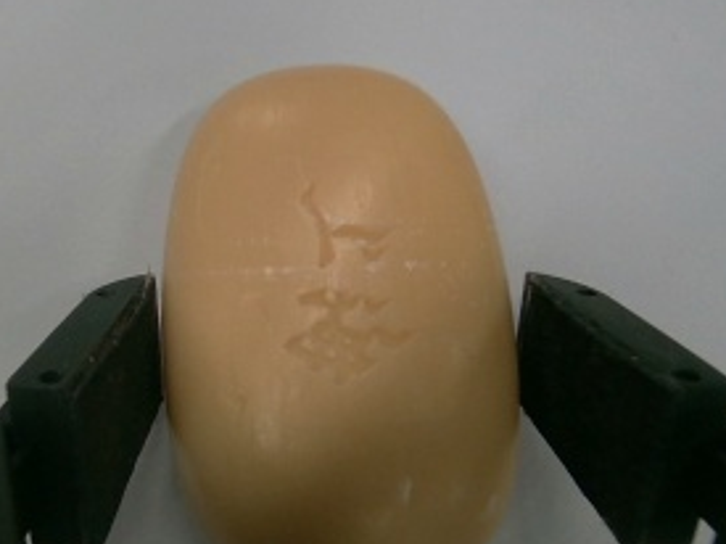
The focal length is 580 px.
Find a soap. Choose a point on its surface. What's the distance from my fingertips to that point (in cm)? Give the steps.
Where the fingertips would meet: at (328, 318), depth: about 11.4 cm
Soap: at (339, 352), depth: about 7.6 cm
Ahead = object depth - fingertip depth = 7.6 - 11.4 = -3.8 cm
Right of the fingertips: about -0.2 cm
Down from the fingertips: about 0.2 cm
Distance = sqrt(ahead^2 + right^2 + down^2) = sqrt((-3.8)^2 + (-0.2)^2 + 0.2^2) = 3.8 cm
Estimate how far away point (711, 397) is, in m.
0.062
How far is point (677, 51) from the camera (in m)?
0.130
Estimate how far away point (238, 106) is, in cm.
9.1
